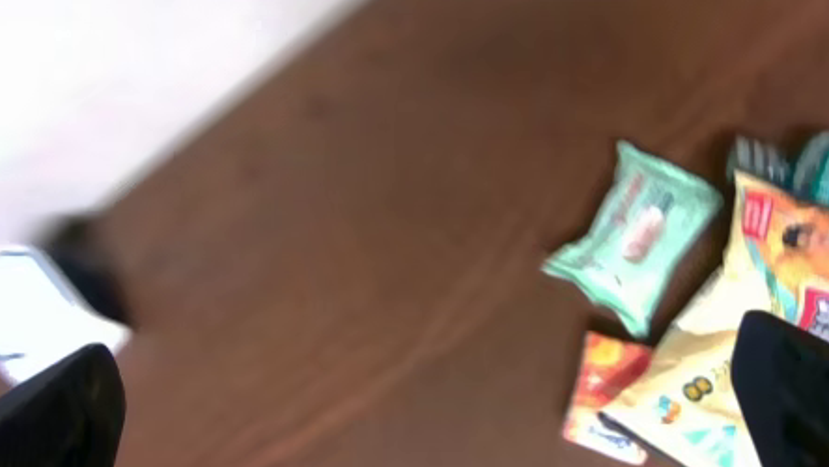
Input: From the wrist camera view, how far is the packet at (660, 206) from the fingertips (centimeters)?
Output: 39.7cm
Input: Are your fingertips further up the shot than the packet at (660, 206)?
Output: no
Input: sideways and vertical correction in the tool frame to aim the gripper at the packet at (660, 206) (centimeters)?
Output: 18.4cm right, 14.7cm down
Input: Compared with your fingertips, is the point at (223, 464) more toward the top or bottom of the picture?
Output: bottom
